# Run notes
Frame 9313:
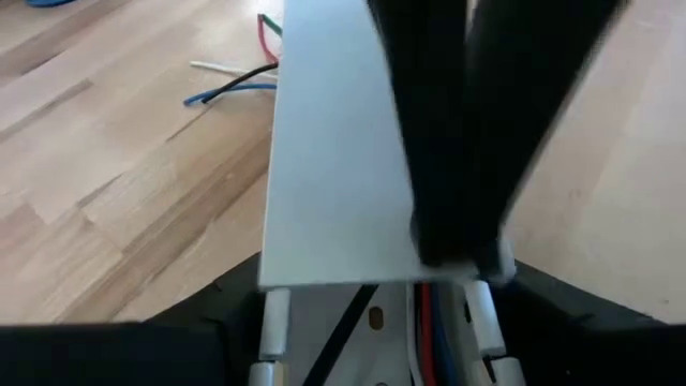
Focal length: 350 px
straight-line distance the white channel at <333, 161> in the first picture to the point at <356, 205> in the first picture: 1.3 cm
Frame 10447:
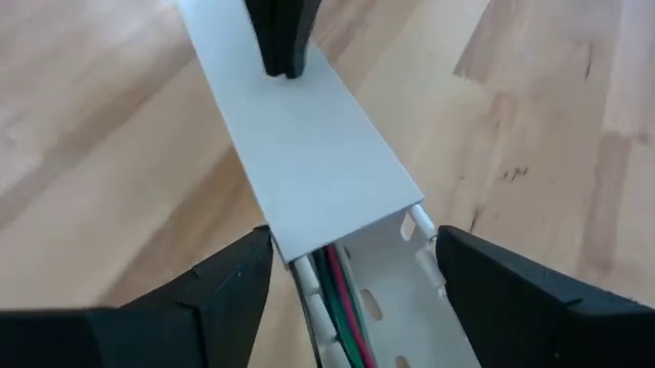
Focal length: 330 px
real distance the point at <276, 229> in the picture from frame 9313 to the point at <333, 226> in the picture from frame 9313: 1.3 cm
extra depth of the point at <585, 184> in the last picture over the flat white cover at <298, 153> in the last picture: 4.2 cm
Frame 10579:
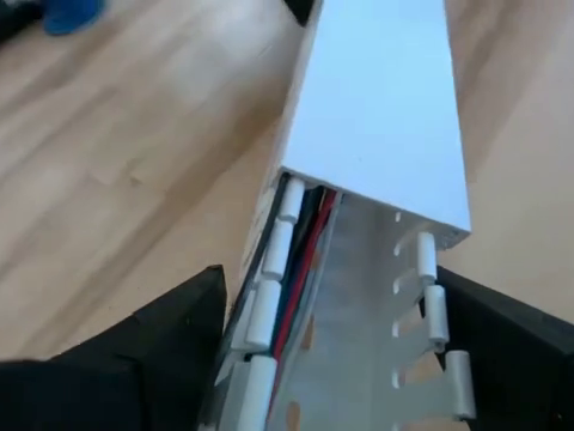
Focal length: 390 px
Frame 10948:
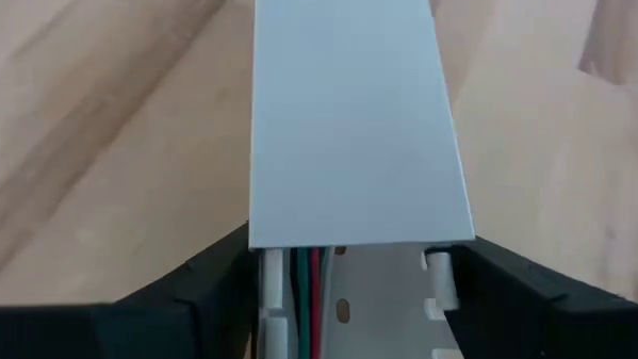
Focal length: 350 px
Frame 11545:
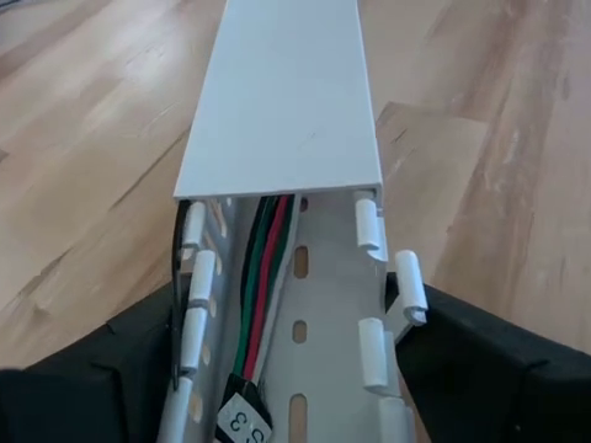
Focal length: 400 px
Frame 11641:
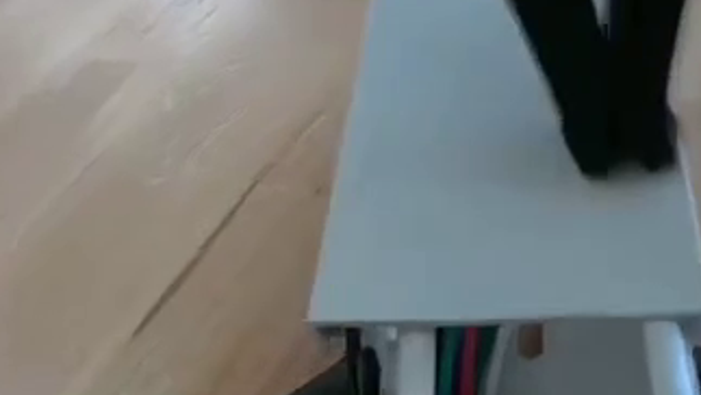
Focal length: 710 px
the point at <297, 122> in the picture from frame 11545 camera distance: 10.6 cm
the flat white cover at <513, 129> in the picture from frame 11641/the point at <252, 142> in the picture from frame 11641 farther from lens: the point at <252, 142> in the picture from frame 11641
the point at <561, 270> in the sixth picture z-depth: 8.8 cm
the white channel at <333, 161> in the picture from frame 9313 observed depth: 8.7 cm
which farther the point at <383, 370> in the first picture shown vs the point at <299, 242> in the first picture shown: the point at <383, 370> in the first picture shown
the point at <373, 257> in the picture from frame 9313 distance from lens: 7.5 cm
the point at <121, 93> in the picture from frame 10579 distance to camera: 28.5 cm
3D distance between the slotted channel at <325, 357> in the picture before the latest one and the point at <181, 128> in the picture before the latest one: 13.0 cm
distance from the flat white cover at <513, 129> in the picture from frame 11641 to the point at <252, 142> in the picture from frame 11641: 10.5 cm
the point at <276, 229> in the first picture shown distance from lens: 7.9 cm
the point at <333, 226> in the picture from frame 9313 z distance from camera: 8.0 cm
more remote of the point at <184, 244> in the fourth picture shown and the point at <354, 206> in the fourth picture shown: the point at <184, 244> in the fourth picture shown
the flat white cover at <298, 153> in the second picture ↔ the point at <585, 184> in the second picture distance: 14.0 cm
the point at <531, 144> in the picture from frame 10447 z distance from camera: 16.9 cm
